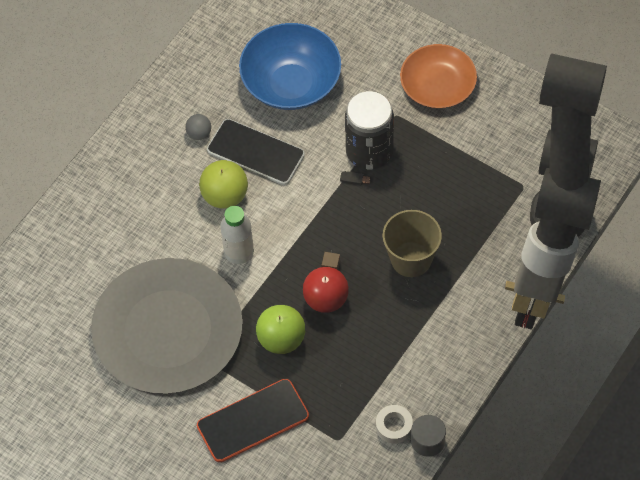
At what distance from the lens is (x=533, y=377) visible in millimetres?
3770

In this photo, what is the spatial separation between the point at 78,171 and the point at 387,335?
58.7 cm

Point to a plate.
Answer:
(166, 325)

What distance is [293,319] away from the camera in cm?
306.0

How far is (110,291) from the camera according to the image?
3.146 m

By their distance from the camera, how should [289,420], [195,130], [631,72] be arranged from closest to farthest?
[289,420] < [195,130] < [631,72]

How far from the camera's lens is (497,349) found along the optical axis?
3100mm

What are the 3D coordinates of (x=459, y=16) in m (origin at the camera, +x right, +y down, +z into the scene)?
(0.291, -0.467, 4.177)

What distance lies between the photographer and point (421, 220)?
10.315 ft

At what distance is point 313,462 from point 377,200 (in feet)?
1.531

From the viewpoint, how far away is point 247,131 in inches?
129.76

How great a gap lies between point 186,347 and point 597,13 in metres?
1.468

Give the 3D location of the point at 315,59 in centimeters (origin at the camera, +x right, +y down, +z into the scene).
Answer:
(-0.8, -30.3, 335.6)

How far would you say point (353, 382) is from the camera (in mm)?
3078

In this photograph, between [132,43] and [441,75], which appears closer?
[441,75]

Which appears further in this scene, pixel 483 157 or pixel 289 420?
pixel 483 157

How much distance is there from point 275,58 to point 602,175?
22.89 inches

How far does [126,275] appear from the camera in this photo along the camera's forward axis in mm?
3159
